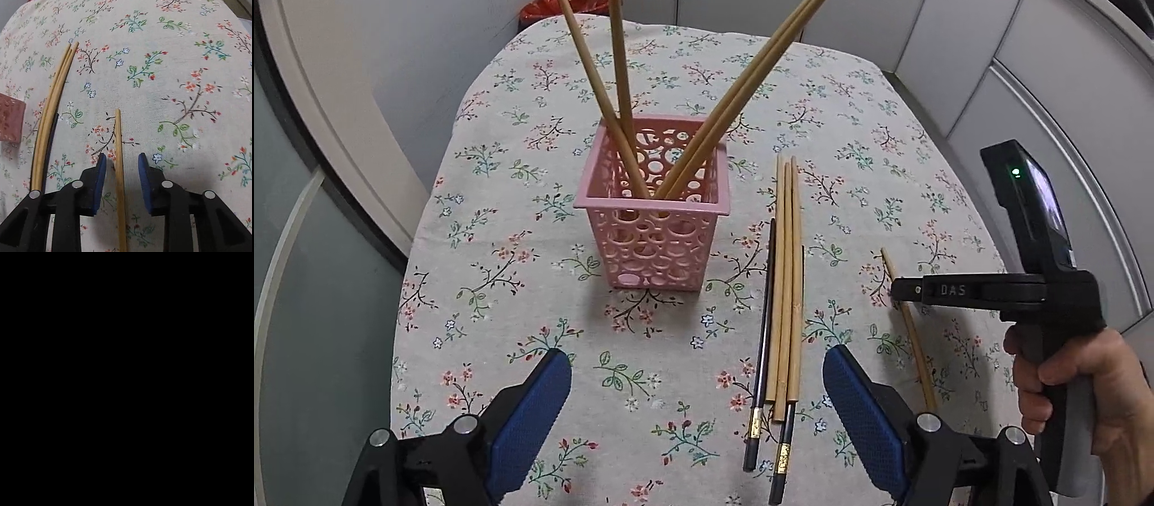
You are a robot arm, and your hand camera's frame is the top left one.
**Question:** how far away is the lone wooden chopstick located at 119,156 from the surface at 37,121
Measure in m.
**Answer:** ~0.129 metres

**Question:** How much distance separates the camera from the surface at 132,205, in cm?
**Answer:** The surface at 132,205 sits about 12.0 centimetres away.

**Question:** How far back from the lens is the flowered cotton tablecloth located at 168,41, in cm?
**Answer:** It's roughly 13.5 centimetres from the lens.

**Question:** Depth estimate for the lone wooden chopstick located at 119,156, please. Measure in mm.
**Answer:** Looks like 130 millimetres.

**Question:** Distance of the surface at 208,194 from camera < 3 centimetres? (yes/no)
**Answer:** No

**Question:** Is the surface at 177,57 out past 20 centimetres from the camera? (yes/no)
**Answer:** No

